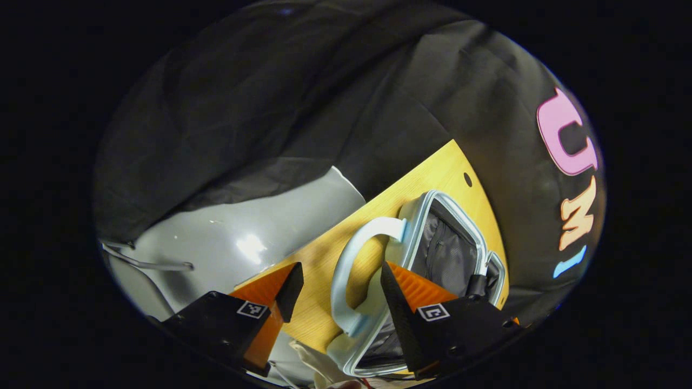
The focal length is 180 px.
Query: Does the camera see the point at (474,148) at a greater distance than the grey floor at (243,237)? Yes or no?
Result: no
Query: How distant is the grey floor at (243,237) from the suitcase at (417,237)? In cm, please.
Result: 82.9 cm or so.
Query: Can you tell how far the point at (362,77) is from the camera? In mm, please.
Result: I'd say 422 mm.
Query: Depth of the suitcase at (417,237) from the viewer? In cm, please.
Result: About 17.5 cm from the camera.
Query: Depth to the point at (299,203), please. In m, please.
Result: Close to 0.930 m.
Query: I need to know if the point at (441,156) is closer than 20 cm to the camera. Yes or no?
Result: no
